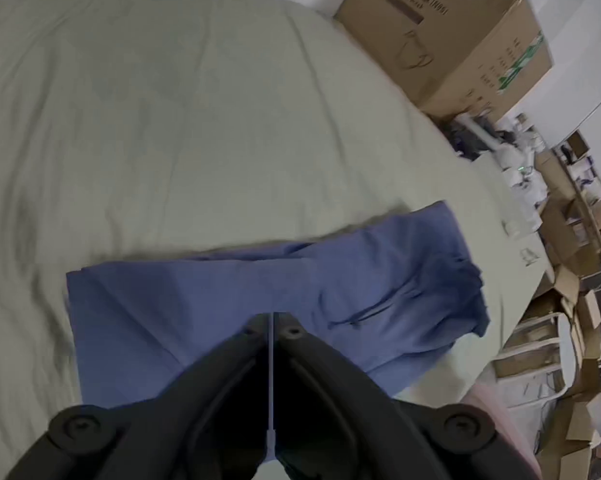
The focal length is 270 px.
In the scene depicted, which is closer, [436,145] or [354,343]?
[354,343]

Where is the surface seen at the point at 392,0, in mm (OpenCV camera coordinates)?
(339, -782, 650)

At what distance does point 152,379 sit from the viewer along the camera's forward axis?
156mm

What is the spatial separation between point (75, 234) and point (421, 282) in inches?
13.81

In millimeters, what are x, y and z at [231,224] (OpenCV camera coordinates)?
(-64, -14, 247)

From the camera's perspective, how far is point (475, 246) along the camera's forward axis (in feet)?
1.55

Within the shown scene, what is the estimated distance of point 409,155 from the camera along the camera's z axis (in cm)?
49.5

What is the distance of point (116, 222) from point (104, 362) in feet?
0.37

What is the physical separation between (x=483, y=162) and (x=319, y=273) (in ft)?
2.47

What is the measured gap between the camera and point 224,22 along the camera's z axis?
1.409 feet

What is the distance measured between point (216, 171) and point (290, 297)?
0.14 meters

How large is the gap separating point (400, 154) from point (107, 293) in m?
0.49

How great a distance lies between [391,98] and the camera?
0.61m

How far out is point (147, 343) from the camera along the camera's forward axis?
0.533 feet

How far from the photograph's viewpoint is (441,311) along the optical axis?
0.972 ft

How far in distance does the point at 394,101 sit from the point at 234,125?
0.50 metres

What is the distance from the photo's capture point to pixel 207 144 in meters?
0.27

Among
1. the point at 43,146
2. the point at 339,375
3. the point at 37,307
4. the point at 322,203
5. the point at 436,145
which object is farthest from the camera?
the point at 436,145

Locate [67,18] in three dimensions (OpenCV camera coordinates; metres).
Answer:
(-0.397, -0.373, 0.240)

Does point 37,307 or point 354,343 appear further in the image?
point 354,343

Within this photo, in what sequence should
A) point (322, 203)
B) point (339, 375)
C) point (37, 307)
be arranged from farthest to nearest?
point (322, 203), point (37, 307), point (339, 375)

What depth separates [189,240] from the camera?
220mm

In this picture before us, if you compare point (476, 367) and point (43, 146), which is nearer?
point (43, 146)
